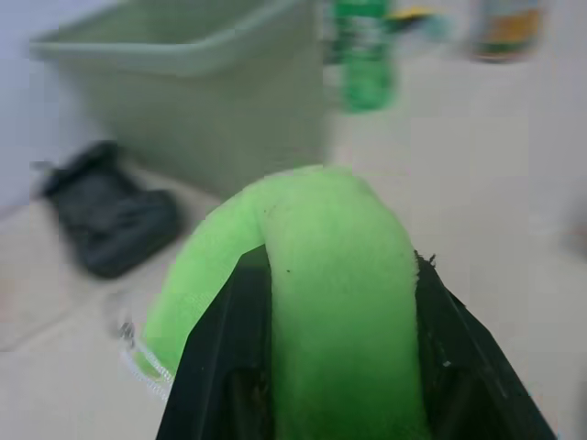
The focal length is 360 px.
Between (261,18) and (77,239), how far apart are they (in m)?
0.248

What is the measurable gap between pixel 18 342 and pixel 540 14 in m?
0.572

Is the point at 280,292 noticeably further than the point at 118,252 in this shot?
No

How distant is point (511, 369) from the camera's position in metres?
0.061

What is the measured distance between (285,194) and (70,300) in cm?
30.9

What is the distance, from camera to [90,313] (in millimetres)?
298

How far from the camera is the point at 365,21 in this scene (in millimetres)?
332

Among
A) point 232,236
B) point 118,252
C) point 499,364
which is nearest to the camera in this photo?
point 499,364

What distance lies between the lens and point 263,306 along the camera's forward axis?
2.56 inches

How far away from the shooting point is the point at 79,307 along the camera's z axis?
30.6 cm

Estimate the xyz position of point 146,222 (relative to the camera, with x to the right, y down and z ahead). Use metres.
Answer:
(-0.126, 0.001, 0.309)

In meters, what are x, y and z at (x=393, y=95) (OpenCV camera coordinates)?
(0.114, -0.143, 0.408)

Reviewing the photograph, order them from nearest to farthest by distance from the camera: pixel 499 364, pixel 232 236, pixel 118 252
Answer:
pixel 499 364 → pixel 232 236 → pixel 118 252

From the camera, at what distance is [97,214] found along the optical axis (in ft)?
1.067

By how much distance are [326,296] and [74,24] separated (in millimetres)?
427

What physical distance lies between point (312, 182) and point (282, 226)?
16mm

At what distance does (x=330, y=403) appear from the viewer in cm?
6.6

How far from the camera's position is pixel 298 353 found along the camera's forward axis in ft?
0.221

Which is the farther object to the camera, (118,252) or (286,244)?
(118,252)

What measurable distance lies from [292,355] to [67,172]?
37.9 cm

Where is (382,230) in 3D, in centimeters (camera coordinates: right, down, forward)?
(1.8, 0.2, 7.5)

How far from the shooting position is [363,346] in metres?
0.066

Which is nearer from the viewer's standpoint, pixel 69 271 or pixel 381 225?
pixel 381 225
